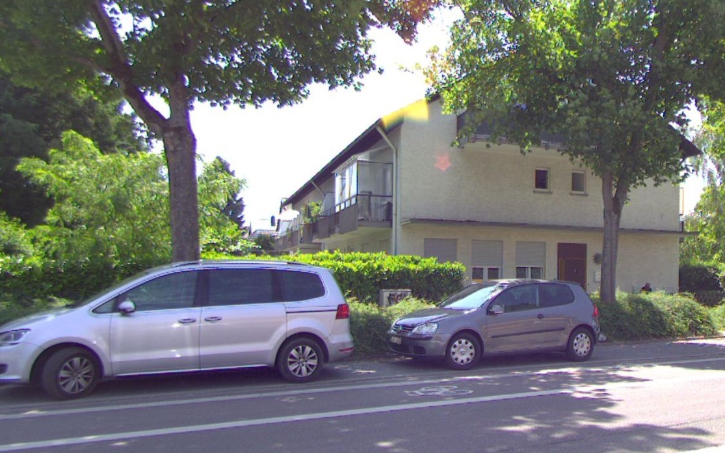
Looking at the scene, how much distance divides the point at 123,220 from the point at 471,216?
11.3m

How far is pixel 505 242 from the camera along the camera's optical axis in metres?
23.3

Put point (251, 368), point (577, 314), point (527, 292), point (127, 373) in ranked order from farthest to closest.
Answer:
1. point (527, 292)
2. point (577, 314)
3. point (251, 368)
4. point (127, 373)

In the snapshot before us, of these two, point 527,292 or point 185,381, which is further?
point 527,292

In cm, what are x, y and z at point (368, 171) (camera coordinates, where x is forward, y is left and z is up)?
(2642, -32, 212)

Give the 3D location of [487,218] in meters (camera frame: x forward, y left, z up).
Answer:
(21.85, -4.35, 0.28)

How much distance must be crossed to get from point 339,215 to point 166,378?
1601 centimetres

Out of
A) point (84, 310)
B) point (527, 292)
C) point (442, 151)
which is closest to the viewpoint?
point (84, 310)

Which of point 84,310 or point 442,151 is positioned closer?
point 84,310

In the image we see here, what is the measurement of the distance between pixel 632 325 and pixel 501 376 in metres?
7.27

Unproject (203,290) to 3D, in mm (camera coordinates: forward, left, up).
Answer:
(9115, 2128, -846)

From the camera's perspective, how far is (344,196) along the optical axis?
24474 mm

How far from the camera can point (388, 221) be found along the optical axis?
23364mm

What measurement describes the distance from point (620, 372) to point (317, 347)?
464 cm

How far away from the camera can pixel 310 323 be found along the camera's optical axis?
9492 mm

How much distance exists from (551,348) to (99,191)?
10606 millimetres

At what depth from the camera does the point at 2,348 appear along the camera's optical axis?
831cm

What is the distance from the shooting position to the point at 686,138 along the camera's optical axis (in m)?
29.7

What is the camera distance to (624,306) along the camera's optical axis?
596 inches

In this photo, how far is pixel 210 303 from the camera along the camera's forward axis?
913cm

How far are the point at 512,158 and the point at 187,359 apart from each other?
17123mm

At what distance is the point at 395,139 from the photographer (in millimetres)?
22719

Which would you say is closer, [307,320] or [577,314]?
[307,320]
